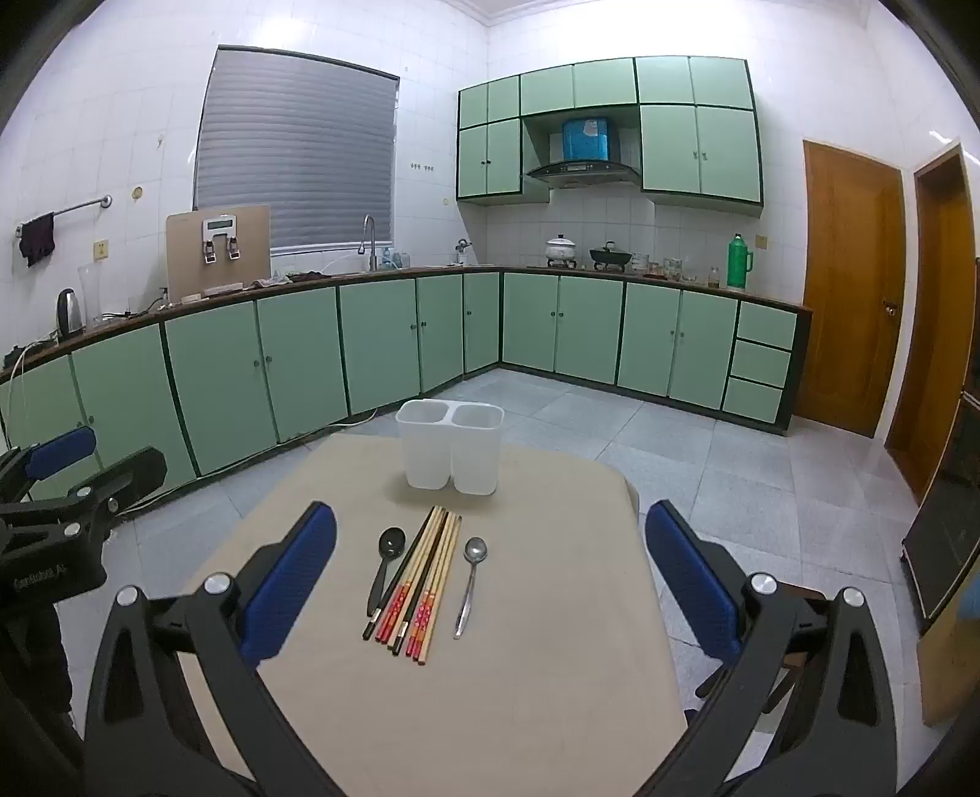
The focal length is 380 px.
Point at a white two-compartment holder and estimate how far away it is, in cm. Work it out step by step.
Pixel: (451, 455)
Edge pixels: (401, 442), (500, 450)
Apparent span = √((500 - 401)² + (450 - 442)²) = 99 px
True span ≈ 14.5 cm
Depth = focal length · true span / apparent span = 380 · 14.5 / 99 = 55.7 cm
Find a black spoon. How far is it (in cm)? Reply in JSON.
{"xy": [388, 553], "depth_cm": 43.0}
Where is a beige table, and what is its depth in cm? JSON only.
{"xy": [521, 675], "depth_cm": 28.4}
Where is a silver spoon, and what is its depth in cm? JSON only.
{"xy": [470, 583], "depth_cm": 39.4}
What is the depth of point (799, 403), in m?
2.038
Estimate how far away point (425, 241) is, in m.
2.689
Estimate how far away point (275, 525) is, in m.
0.460
